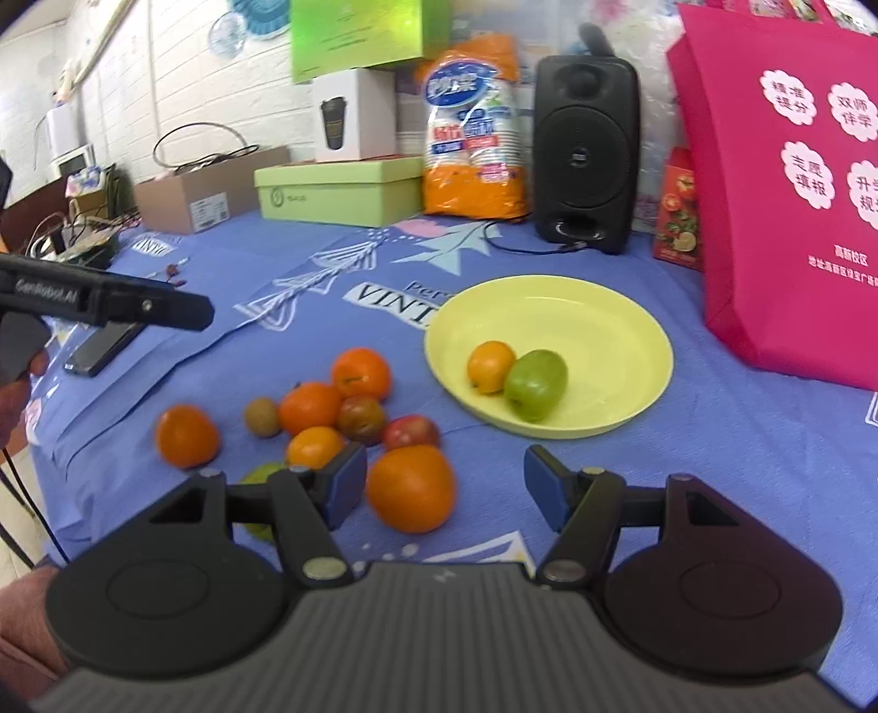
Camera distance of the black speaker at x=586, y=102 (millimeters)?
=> Approximately 363 millimeters.
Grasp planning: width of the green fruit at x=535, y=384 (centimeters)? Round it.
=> Around 4 centimeters across.
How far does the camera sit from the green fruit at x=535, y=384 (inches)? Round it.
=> Its depth is about 9 inches.
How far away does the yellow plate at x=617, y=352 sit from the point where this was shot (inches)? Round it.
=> 12 inches or so.
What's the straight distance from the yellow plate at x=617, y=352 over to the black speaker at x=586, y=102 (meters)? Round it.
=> roughly 0.28 meters
